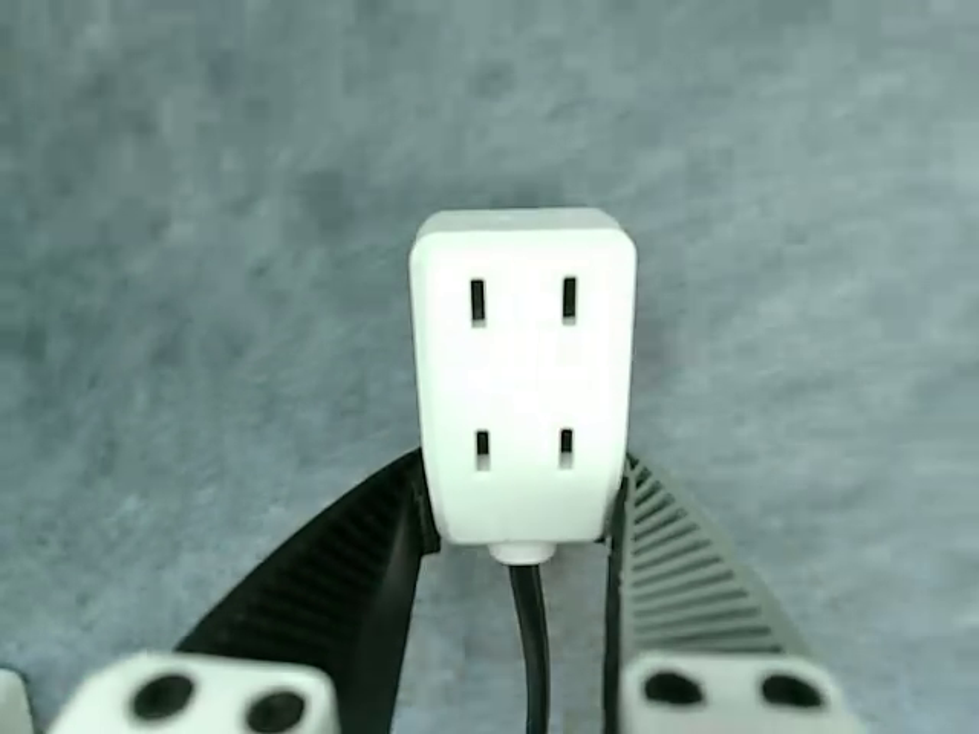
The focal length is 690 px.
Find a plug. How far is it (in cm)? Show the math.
Location: (522, 291)
Endpoints: (418, 386), (627, 386)
Apparent span = 627 - 418 = 209 px
Actual span: about 3.1 cm
Depth = focal length * actual span / apparent span = 690 * 3.1 / 209 = 10.2 cm
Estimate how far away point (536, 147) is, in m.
0.104
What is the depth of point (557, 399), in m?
0.102
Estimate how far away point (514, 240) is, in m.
0.093
